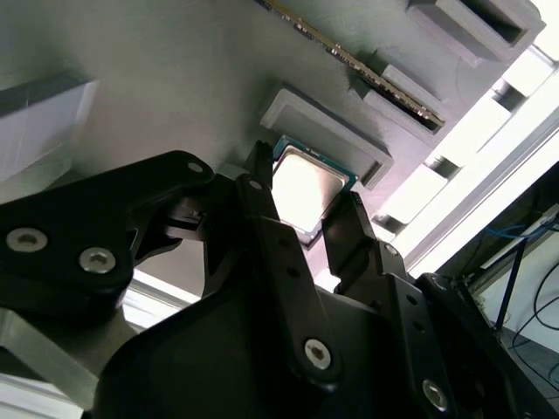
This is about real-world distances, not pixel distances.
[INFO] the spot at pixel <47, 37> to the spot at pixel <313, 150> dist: 12 centimetres
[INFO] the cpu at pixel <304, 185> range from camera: 15 centimetres
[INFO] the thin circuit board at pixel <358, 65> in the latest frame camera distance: 12 centimetres
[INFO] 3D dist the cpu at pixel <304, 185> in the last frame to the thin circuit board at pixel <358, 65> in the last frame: 5 centimetres
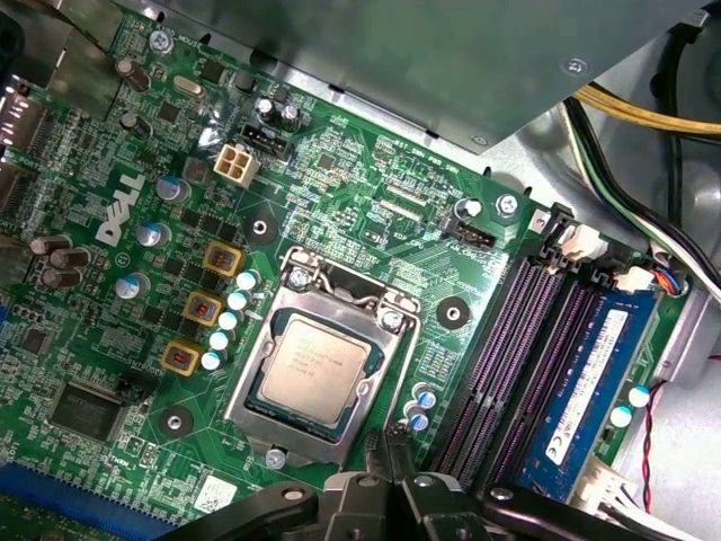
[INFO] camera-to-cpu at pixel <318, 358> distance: 15 centimetres
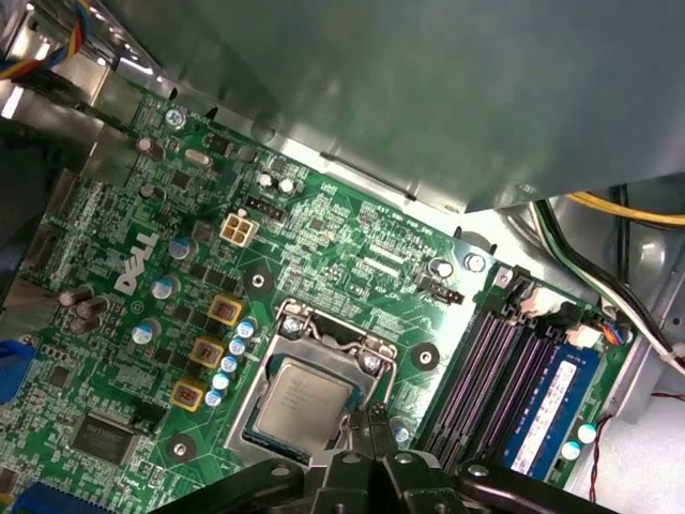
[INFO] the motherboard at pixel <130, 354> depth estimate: 17 centimetres
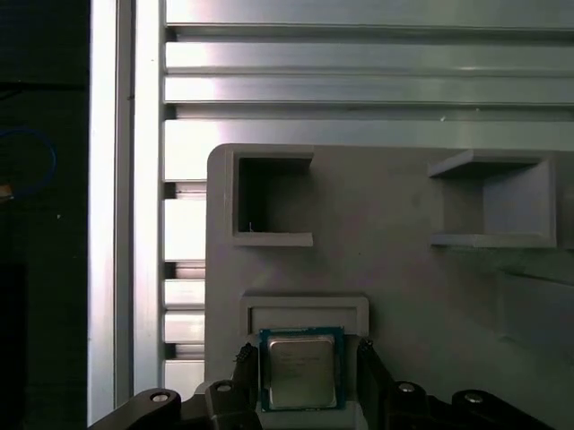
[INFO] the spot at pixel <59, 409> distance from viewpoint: 99 centimetres
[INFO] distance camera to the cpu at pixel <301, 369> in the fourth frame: 15 centimetres
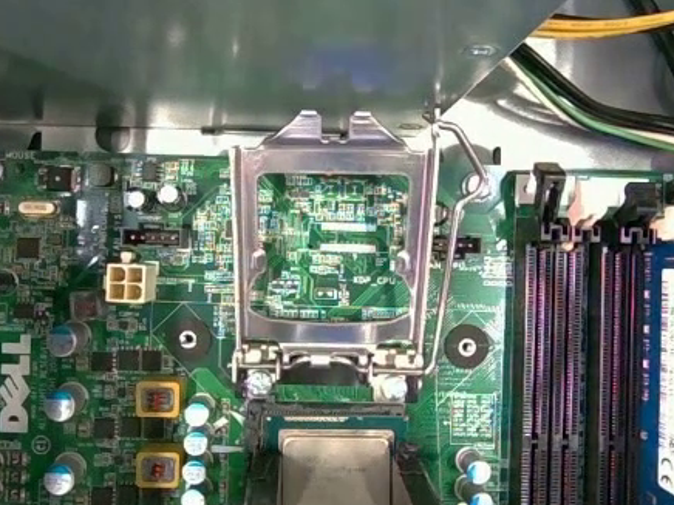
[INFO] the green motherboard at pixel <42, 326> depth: 16 centimetres
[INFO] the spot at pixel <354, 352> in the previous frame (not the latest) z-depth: 16 centimetres
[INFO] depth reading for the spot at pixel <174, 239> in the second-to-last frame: 18 centimetres
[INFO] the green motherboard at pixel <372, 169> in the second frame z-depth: 16 centimetres
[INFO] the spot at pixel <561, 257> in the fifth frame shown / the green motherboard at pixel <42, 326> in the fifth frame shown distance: 14 centimetres
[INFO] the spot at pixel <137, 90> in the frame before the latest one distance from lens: 18 centimetres
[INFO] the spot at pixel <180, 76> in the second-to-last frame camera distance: 18 centimetres
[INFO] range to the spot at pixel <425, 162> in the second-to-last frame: 17 centimetres
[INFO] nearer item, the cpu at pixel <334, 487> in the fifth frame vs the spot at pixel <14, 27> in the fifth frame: the spot at pixel <14, 27> in the fifth frame
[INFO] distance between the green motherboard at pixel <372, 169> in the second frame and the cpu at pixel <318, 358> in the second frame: 7 centimetres
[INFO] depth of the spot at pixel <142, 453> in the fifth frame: 16 centimetres
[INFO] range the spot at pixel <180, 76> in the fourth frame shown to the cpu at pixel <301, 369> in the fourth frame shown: 15 centimetres
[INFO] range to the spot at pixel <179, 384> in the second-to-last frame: 17 centimetres
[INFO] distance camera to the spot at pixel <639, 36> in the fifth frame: 18 centimetres
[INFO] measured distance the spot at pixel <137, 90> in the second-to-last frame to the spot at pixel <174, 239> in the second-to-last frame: 8 centimetres
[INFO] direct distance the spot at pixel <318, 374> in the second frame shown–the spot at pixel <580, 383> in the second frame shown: 9 centimetres
